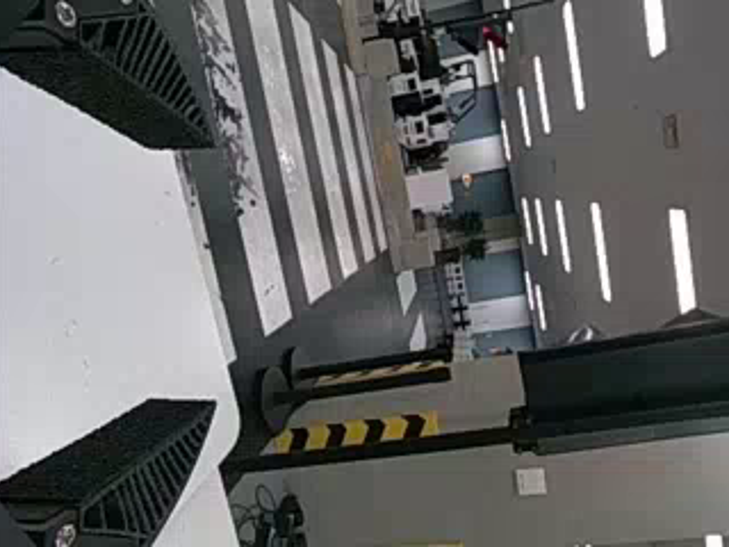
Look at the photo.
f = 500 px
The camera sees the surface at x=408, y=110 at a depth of 357.4 in.
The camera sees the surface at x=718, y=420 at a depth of 54.8 in.
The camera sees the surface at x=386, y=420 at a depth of 92.4 in.
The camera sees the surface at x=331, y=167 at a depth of 169.9 in.
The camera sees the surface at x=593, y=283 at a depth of 266.6 in.
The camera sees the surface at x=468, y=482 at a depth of 90.2 in.
